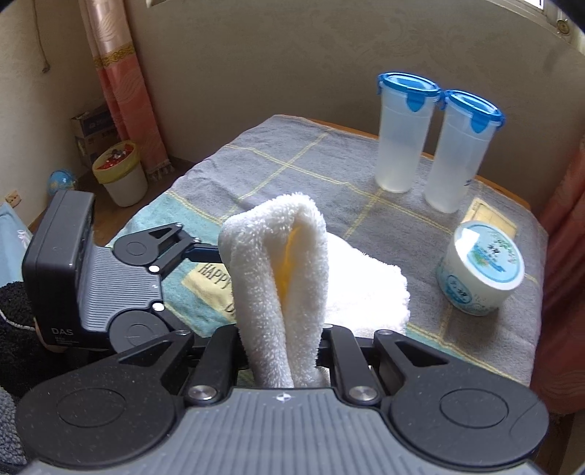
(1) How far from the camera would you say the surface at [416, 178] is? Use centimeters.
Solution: 39.4 cm
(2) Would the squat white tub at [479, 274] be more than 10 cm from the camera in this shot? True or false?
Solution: true
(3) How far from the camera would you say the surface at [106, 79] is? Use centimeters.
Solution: 90.6 cm
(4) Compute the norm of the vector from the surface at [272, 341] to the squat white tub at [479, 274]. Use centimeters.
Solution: 23.6 cm
